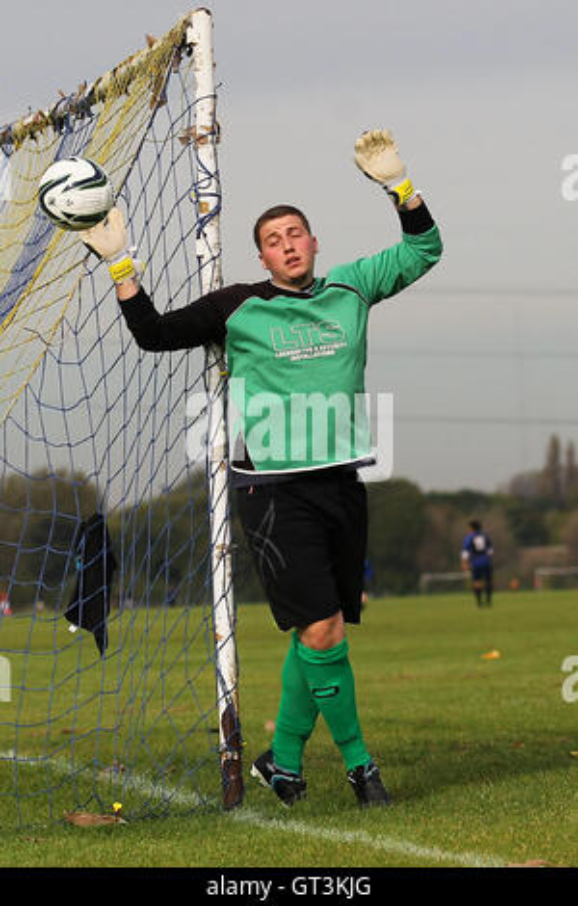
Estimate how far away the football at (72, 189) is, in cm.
1119.5
